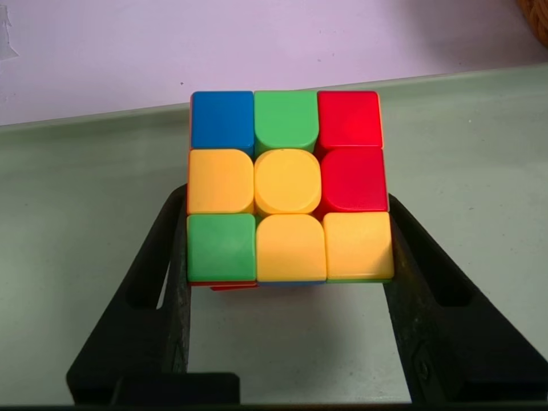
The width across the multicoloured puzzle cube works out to 5.6 centimetres.
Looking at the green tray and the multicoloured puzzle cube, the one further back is the green tray.
